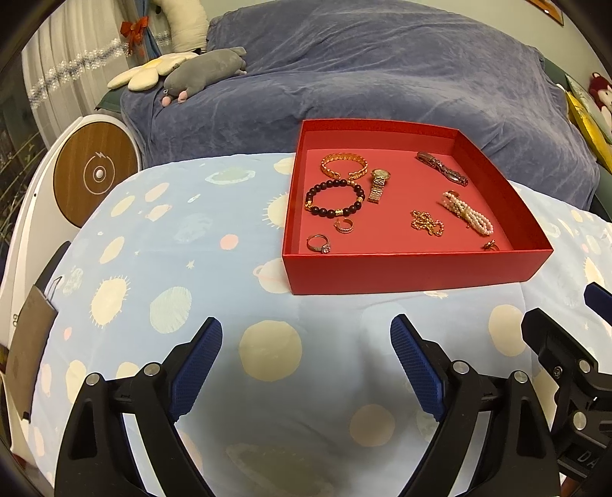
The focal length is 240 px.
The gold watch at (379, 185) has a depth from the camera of 25 cm.
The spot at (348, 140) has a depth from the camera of 31 cm.
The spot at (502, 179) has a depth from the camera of 19 cm.
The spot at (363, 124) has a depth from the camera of 29 cm.
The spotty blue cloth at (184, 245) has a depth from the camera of 23 cm.
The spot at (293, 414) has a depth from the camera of 13 cm.
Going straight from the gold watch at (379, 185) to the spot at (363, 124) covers 11 cm.
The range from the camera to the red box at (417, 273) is 15 cm.
